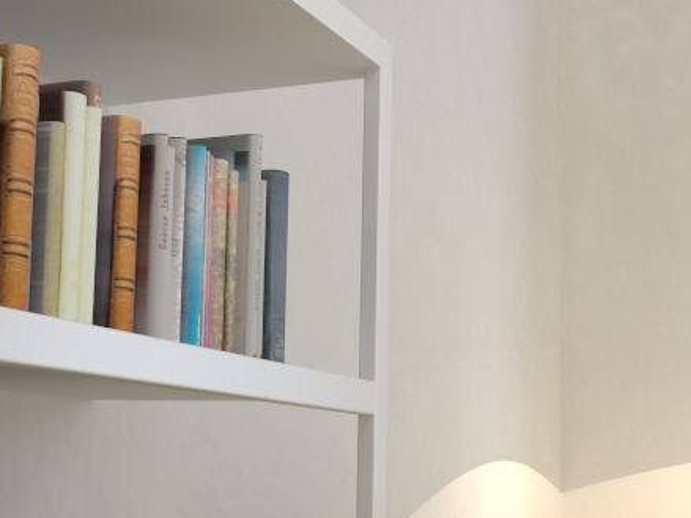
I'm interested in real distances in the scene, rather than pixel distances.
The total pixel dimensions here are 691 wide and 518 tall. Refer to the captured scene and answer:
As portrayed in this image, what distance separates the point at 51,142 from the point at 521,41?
3222 mm

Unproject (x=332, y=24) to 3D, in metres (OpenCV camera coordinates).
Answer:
(-0.02, -0.29, 1.73)

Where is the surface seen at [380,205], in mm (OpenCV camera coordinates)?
(45, -71, 1861)

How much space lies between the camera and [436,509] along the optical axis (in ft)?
11.3

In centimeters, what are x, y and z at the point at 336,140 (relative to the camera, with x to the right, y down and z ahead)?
(-2, -25, 293)

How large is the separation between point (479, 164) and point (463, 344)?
521 millimetres

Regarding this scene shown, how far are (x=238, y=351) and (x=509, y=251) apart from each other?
2564mm

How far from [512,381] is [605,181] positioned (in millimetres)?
914

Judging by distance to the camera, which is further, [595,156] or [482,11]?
[595,156]

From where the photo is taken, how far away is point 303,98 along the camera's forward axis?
9.13 ft

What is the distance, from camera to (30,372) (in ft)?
4.84

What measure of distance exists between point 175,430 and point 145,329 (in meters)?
0.89

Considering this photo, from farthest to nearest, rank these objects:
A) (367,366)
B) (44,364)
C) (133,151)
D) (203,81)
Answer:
1. (203,81)
2. (367,366)
3. (133,151)
4. (44,364)

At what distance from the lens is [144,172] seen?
1.42 meters

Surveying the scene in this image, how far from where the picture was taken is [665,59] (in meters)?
4.66

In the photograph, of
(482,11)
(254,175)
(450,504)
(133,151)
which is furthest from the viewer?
(482,11)

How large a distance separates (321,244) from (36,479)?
42.5 inches

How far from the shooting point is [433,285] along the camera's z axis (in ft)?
11.4

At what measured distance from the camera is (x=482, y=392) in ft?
12.5

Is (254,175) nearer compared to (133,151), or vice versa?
(133,151)

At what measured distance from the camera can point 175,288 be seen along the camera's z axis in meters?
1.45

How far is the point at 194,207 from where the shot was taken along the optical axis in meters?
1.51
